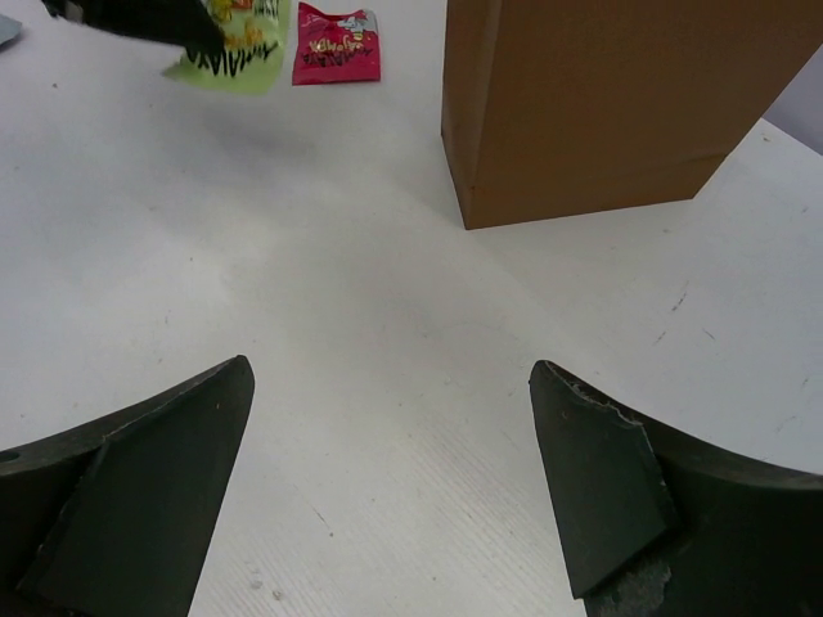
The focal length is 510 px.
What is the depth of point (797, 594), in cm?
5.3
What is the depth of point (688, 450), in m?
0.082
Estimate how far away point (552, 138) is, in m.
0.344
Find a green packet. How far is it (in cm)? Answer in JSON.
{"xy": [247, 67], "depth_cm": 32.6}
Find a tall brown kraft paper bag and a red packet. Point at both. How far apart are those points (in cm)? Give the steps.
Tall brown kraft paper bag: pixel (587, 106), depth ≈ 32.2 cm
Red packet: pixel (338, 45), depth ≈ 51.2 cm
Difference across the image ≈ 23.5 cm
Depth difference = 51.2 − 32.2 = 19.0 cm
Distance = √(difference across the image² + depth difference²) = √(23.5² + 19.0²) = 30.2 cm
